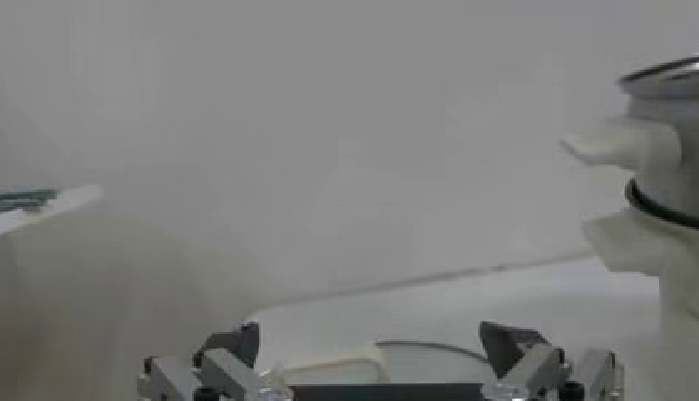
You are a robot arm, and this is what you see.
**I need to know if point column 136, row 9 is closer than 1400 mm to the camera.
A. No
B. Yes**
B

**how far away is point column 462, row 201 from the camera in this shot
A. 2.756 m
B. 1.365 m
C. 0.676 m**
C

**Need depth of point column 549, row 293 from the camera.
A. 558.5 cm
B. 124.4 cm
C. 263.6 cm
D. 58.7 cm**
D

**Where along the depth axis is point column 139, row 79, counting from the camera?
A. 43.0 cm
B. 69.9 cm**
B

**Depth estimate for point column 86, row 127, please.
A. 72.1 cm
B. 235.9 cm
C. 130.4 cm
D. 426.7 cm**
A

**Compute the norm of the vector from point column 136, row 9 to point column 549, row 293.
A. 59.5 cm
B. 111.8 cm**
A

